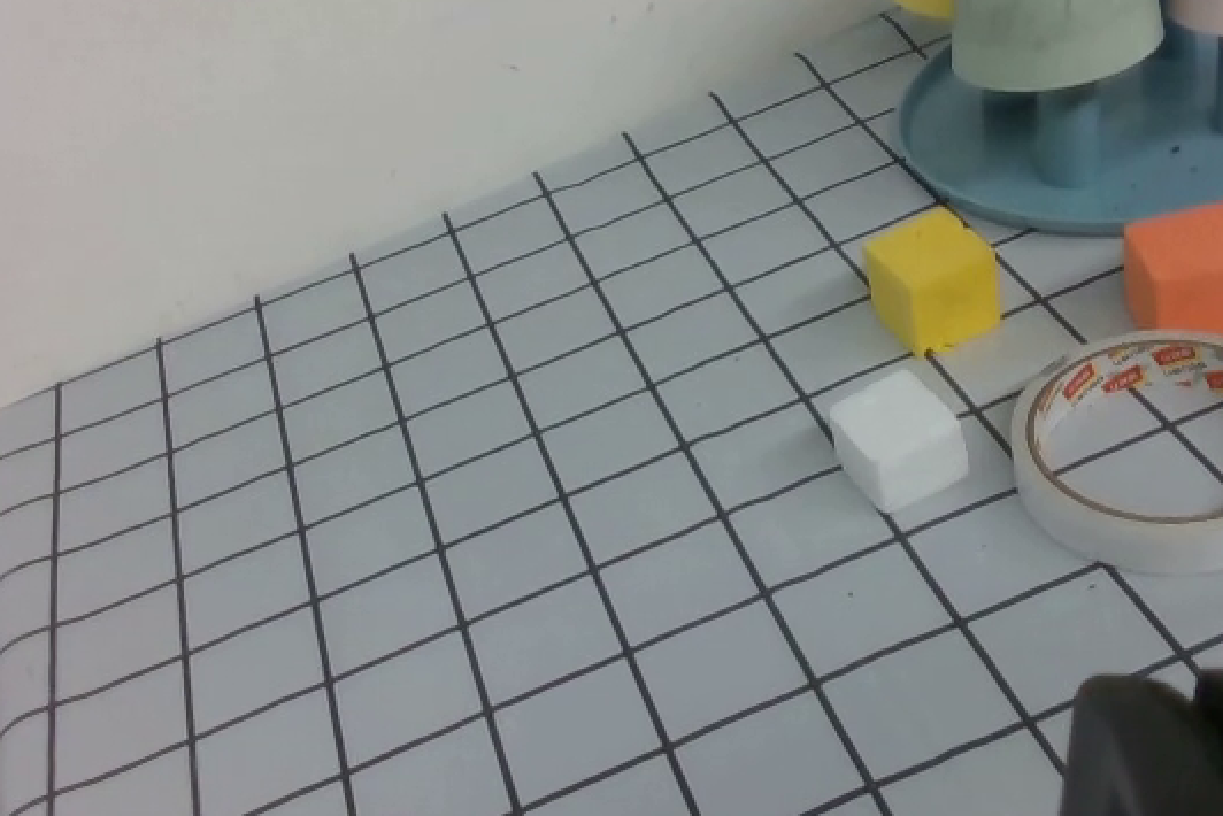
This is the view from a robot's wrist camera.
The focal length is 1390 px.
**Question:** narrower than 2 cm, the white foam cube? Answer yes or no.
**Answer:** No.

**Question:** Find the distance between the white foam cube and the camera. [cm] No need to be exact.
**Answer:** 45 cm.

